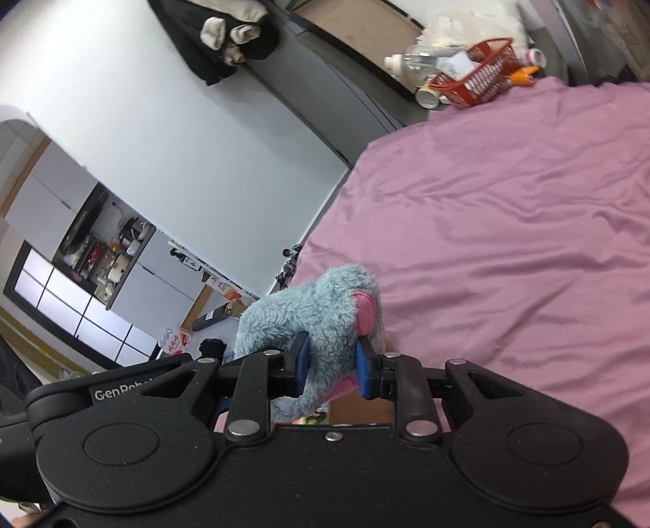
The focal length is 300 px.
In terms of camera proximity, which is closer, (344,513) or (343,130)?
(344,513)

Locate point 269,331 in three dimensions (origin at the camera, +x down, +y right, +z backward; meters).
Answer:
(0.032, -0.032, -0.145)

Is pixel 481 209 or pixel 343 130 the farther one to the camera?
pixel 343 130

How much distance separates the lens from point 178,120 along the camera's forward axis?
3.911ft

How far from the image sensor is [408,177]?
0.497 m

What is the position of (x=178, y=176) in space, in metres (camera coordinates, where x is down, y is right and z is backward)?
(-0.426, -0.730, -1.242)

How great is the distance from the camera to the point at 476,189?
14.43 inches

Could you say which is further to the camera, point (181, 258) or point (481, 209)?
point (181, 258)

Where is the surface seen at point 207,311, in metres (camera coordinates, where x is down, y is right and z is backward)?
(0.360, -1.029, -2.300)

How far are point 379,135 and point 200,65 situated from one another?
3.071ft

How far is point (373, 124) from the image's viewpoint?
133.5 centimetres

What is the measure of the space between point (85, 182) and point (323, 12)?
2468 millimetres

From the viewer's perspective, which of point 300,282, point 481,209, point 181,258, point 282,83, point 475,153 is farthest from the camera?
point 181,258

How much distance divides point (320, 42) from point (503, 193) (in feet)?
2.074

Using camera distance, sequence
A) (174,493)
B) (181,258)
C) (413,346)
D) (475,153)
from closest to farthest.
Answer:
(174,493), (413,346), (475,153), (181,258)

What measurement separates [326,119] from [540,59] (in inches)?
47.94

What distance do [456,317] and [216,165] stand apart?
1.369 m

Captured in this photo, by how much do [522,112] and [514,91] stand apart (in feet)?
0.396

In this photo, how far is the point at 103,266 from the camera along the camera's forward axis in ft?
7.271

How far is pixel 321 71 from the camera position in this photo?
1.164 metres

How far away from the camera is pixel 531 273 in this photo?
9.59 inches

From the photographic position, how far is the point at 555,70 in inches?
15.26

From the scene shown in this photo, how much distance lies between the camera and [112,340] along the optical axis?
93.10 inches
